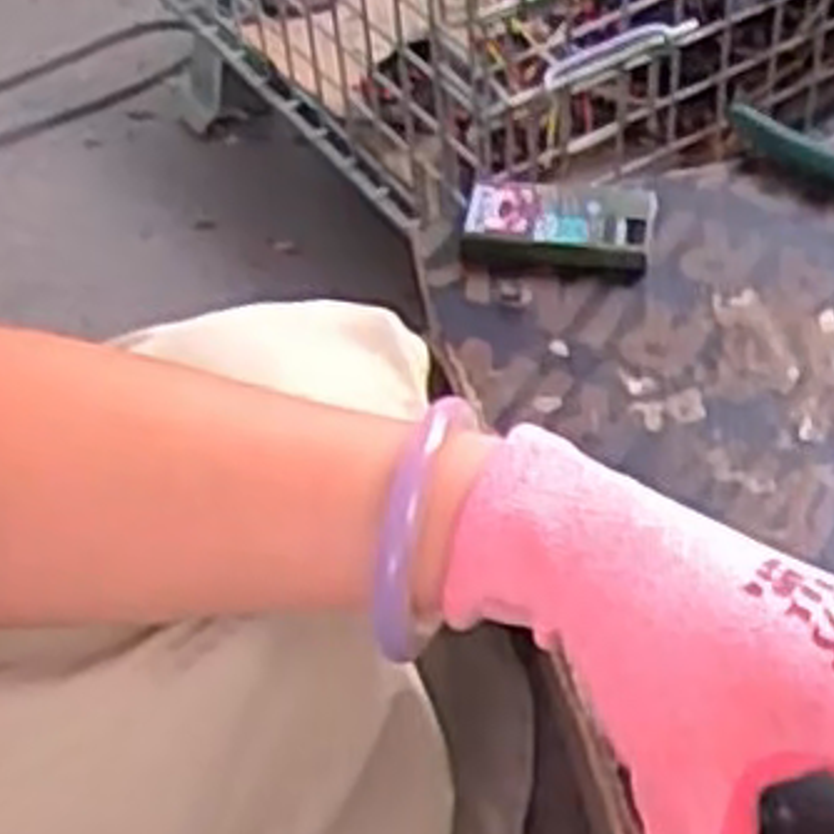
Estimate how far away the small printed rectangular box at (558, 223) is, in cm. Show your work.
Edge pixels: (462, 221), (652, 233)
Actual size ≈ 6.9 cm
Size in pixels = √((652 - 462)² + (233 - 221)²) = 190 px
Focal length ≈ 1650 px
Distance = focal length · actual size / size in pixels = 1650 · 6.9 / 190 = 59.9 cm
